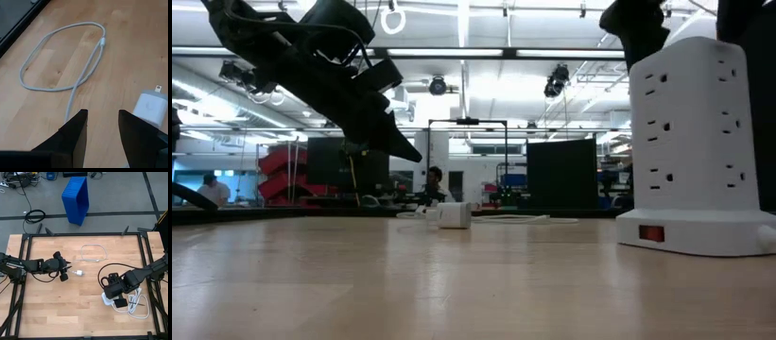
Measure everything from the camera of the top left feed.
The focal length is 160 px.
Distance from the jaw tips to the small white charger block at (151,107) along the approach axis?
0.074 metres.
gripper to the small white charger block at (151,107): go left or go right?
right
